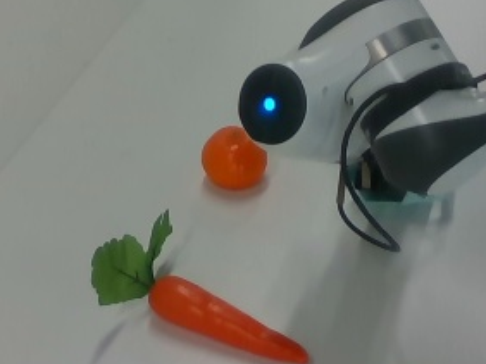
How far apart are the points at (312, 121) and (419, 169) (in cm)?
9.4
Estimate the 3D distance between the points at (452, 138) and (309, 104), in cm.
11.6
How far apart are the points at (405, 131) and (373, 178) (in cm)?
26.2
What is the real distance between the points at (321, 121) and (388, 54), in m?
0.077
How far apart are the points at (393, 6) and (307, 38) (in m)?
0.081
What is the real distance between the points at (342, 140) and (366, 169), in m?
0.182
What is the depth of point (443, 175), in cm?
84.1
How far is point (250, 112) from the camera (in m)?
0.884
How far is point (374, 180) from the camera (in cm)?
109.9
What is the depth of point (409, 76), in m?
0.845
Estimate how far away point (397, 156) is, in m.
0.853
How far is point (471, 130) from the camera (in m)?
0.827
